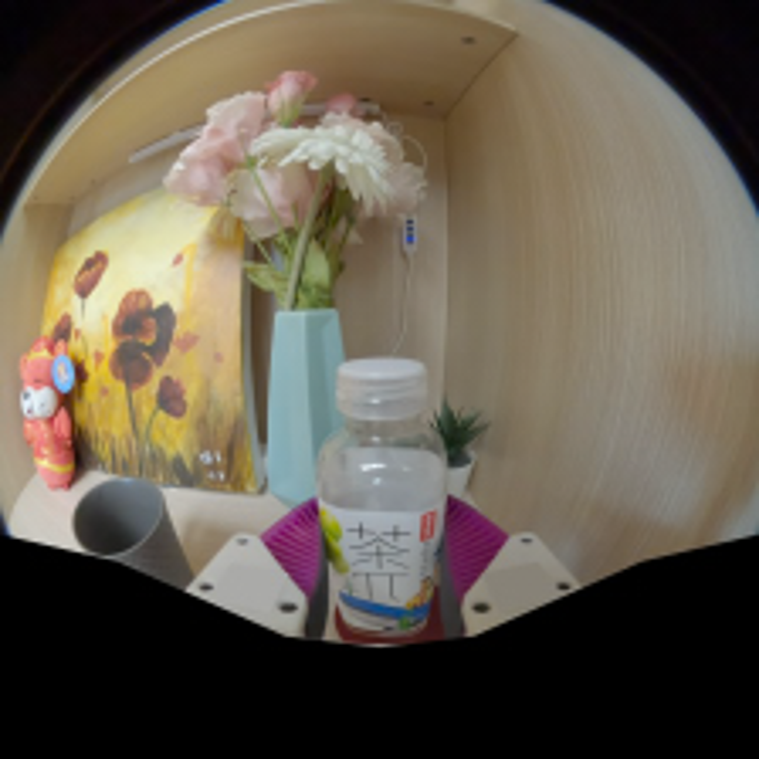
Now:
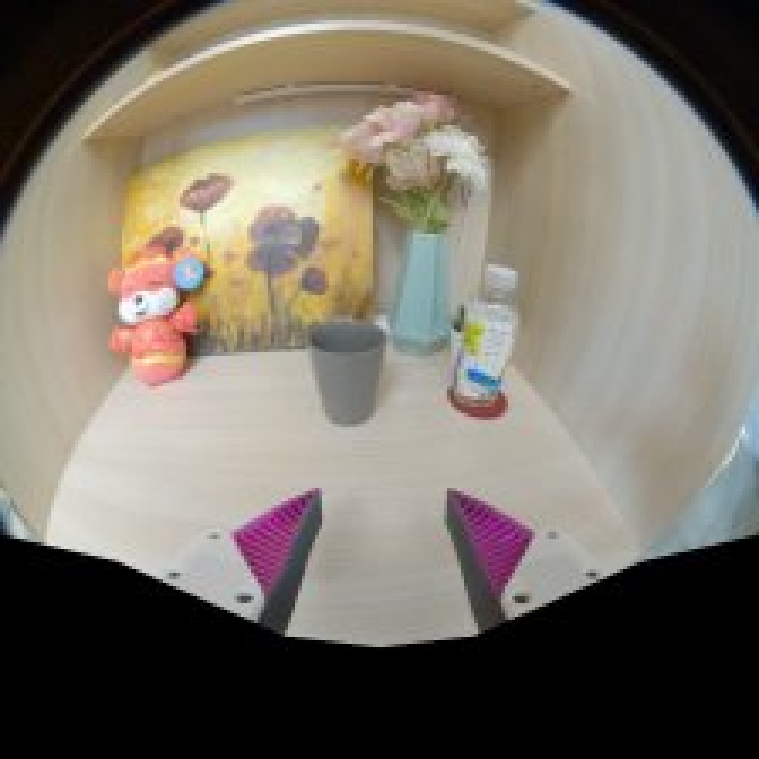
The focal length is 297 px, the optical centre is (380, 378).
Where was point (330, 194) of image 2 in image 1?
[190, 268]
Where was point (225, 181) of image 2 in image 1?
[103, 260]
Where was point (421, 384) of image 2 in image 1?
hidden
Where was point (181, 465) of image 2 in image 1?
out of view
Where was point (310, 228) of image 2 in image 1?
[165, 320]
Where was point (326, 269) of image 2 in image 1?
[183, 380]
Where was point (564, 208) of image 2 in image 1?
[560, 208]
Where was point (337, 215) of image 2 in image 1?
[195, 298]
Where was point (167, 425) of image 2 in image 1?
[45, 535]
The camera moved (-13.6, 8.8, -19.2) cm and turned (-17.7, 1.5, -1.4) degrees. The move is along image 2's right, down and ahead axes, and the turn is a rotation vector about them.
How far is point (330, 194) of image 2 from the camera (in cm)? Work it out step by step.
In image 1: (190, 268)
Lens distortion: too large to triangulate
Depth ≈ 40.2 cm
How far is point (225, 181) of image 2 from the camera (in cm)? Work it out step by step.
In image 1: (103, 260)
Lens distortion: too large to triangulate
Depth ≈ 36.0 cm
